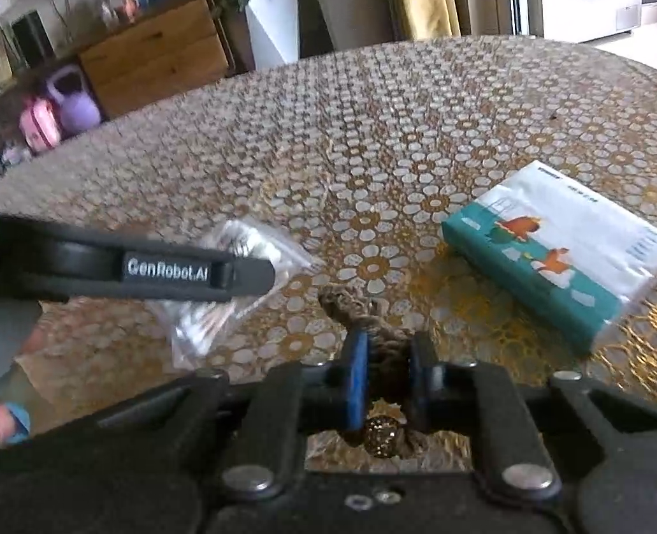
What's farther from the viewpoint: the spot at (570, 21) or the spot at (396, 285)? Answer in a sentence.
Of the spot at (570, 21) and the spot at (396, 285), the one farther from the camera is the spot at (570, 21).
How far is it from the spot at (634, 360) over to the spot at (396, 285), in mm? Answer in a sentence.
The distance separating the spot at (634, 360) and the spot at (396, 285) is roughly 140 mm.
Work out how far the spot at (365, 112) is from the camera's viewpoint. [mm] Answer in a sentence.
The spot at (365, 112) has a depth from the camera of 437 mm.
What distance separates the spot at (634, 360) from the camera, in mm? Answer in a sentence.
Looking through the camera, the spot at (634, 360) is about 196 mm away.
Estimate the camera's range to the spot at (447, 293). [mm] Answer in a sentence.
The distance from the camera to the spot at (447, 293) is 261 mm.
Which is further into the scene, the spot at (47, 273) or the spot at (561, 242)? Answer in a sentence.
Looking at the spot at (47, 273) and the spot at (561, 242), the one further back is the spot at (561, 242).
What's the 3D distance the spot at (561, 242) to the spot at (570, 21), in mm? Answer in a sentence.
Taking depth into account, the spot at (561, 242) and the spot at (570, 21) are 1712 mm apart.
